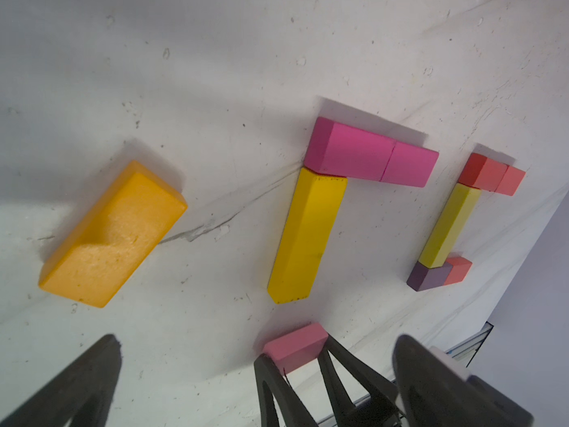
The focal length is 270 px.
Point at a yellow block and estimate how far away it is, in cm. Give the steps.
Location: (319, 194)
Edge pixels: (288, 301), (324, 175)
Size in pixels = sqrt((324 - 288)^2 + (301 - 175)^2) = 131 px
Physical size: about 8.8 cm
Distance from the camera = focal length * physical size / size in pixels = 270 * 8.8 / 131 = 18.1 cm
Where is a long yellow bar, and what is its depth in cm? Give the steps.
Location: (462, 201)
Edge pixels: (428, 267), (469, 187)
Size in pixels = sqrt((469 - 428)^2 + (267 - 187)^2) = 90 px
Physical size: about 8.7 cm
Distance from the camera = focal length * physical size / size in pixels = 270 * 8.7 / 90 = 26.1 cm
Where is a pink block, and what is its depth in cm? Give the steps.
Location: (294, 348)
Edge pixels: (290, 332), (305, 363)
Size in pixels = sqrt((305 - 290)^2 + (363 - 332)^2) = 34 px
Physical size: about 3.0 cm
Distance from the camera = focal length * physical size / size in pixels = 270 * 3.0 / 34 = 23.8 cm
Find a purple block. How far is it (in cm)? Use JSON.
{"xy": [425, 278], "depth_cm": 29.8}
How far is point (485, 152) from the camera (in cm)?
27.9
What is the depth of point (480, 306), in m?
0.53
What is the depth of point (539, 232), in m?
0.53
